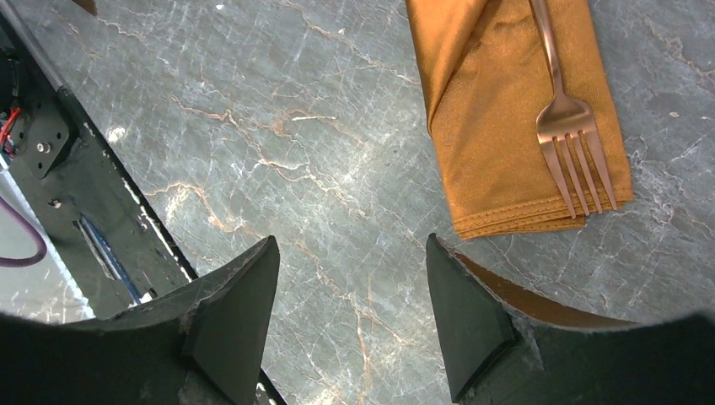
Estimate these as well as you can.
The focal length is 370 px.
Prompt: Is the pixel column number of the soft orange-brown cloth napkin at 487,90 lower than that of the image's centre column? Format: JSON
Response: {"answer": "no"}

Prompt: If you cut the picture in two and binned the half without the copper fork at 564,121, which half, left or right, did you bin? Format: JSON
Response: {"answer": "left"}

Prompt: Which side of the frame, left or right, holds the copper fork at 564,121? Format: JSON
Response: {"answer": "right"}

